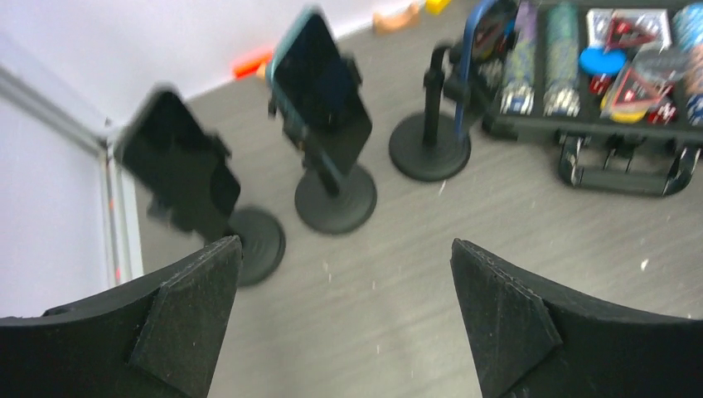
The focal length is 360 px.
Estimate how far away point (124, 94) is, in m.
0.594
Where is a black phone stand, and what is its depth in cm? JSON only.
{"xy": [430, 153], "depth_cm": 48.5}
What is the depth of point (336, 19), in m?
0.610
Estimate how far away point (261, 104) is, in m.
0.589
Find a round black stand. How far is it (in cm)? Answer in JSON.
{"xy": [332, 215], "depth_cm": 47.2}
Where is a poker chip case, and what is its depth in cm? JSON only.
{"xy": [584, 132], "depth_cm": 42.8}
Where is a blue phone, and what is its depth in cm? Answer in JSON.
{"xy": [311, 80], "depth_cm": 27.4}
